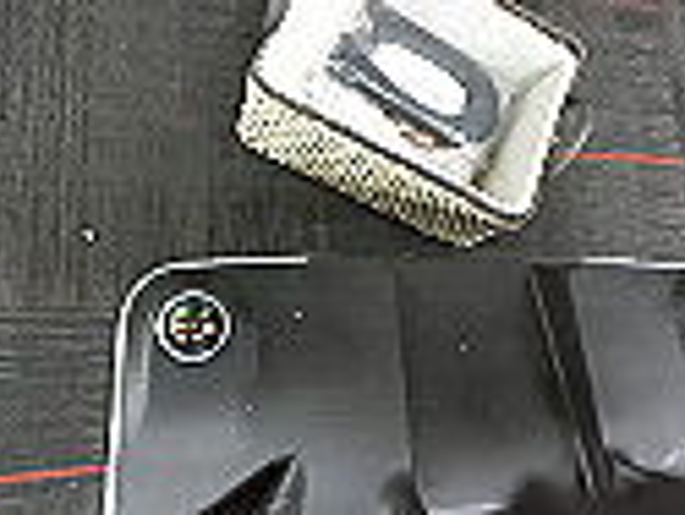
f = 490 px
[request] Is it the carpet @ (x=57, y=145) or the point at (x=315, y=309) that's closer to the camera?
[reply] The point at (x=315, y=309).
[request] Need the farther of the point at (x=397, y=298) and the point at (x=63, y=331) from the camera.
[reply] The point at (x=63, y=331).
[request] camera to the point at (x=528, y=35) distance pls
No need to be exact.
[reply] 671 millimeters.
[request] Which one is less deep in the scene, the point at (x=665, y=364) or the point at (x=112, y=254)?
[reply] The point at (x=665, y=364).
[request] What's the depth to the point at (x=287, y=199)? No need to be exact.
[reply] 716 millimeters.
